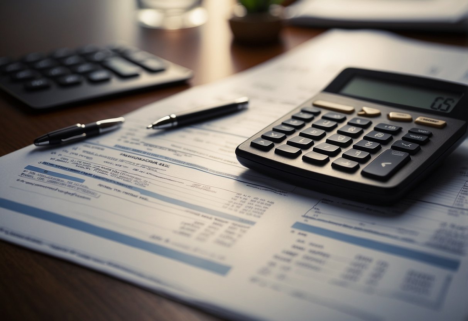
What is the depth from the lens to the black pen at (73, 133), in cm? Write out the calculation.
Opposite edges: (33, 142), (124, 119)
Physical span across the view ~ 9.0 cm
Span in pixels = sqrt((124 - 33)**2 + (142 - 119)**2) = 94 px
Focal length ~ 450 px
Depth = focal length * physical span / span in pixels = 450 * 9.0 / 94 = 43.1 cm
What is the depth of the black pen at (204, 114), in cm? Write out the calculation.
Opposite edges: (146, 127), (248, 102)
Physical span across the view ~ 11.2 cm
Span in pixels = sqrt((248 - 146)**2 + (127 - 102)**2) = 105 px
Depth = focal length * physical span / span in pixels = 450 * 11.2 / 105 = 48.0 cm
